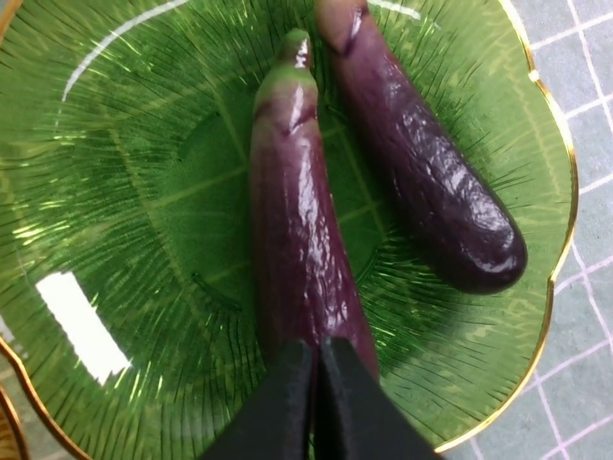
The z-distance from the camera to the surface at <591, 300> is 12 inches.
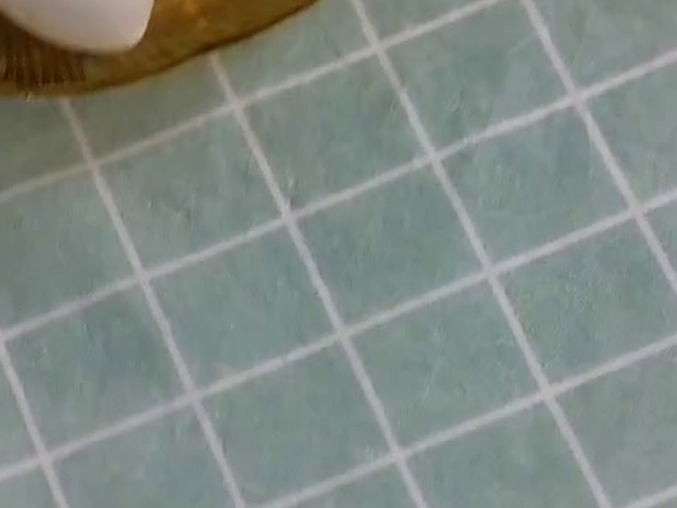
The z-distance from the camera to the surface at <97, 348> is 15 inches.
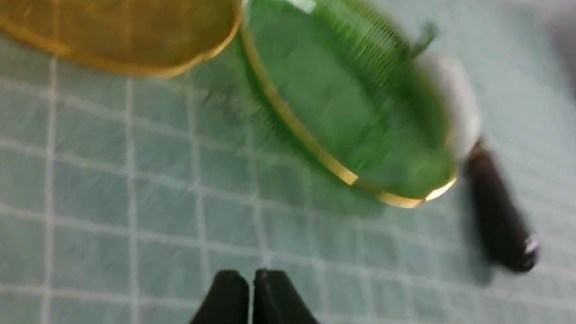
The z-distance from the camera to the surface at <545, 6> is 43 inches.
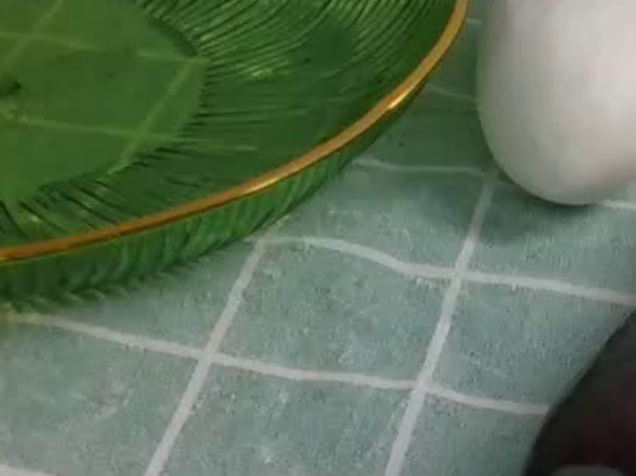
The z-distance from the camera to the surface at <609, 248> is 14 inches.
